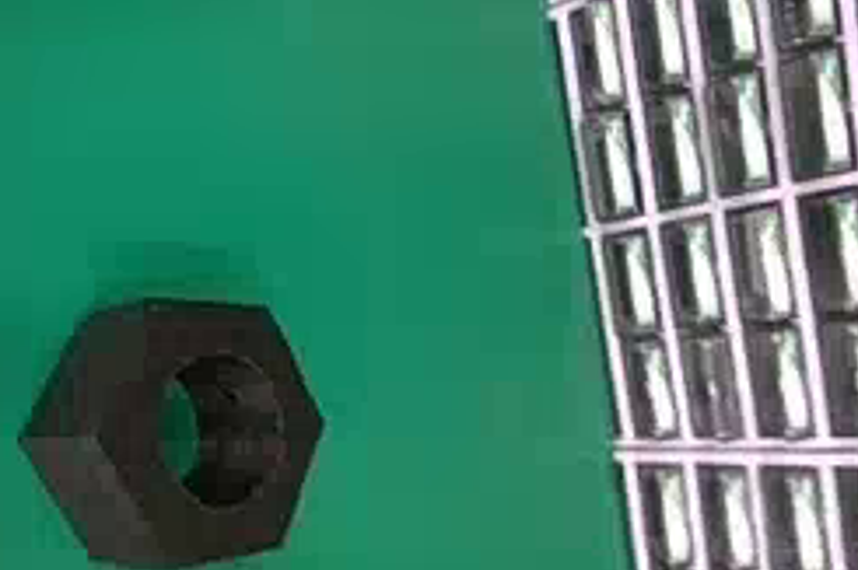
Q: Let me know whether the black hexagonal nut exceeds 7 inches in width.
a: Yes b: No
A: b
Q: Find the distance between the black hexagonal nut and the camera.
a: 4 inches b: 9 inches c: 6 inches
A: b
